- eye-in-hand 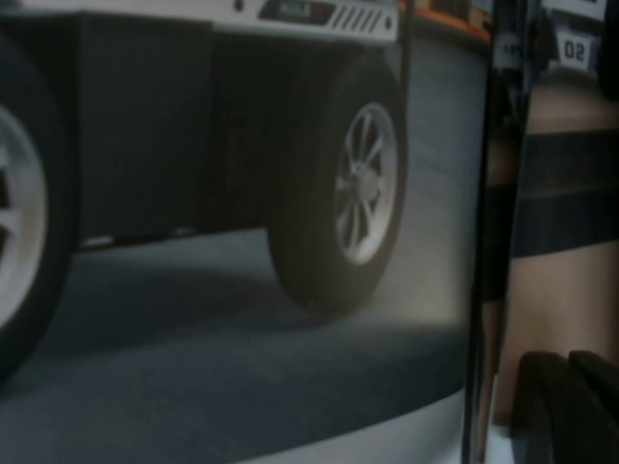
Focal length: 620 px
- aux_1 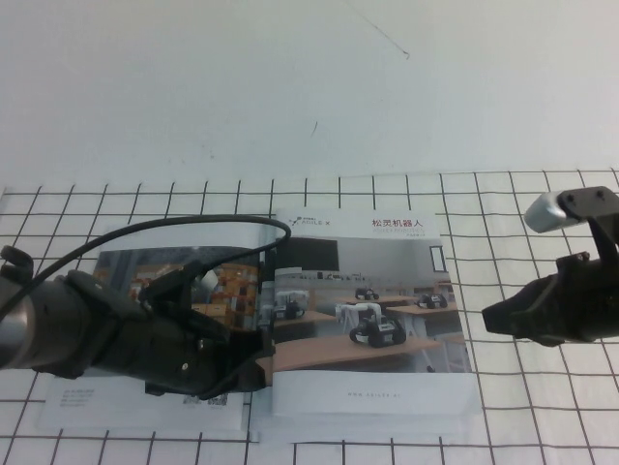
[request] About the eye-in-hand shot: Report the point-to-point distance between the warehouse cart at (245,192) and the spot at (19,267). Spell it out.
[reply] three centimetres
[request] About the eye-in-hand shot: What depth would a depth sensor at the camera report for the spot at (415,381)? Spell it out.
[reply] ten centimetres
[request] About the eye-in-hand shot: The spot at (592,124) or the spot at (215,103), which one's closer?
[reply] the spot at (215,103)
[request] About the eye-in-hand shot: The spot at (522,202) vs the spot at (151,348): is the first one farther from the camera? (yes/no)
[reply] yes
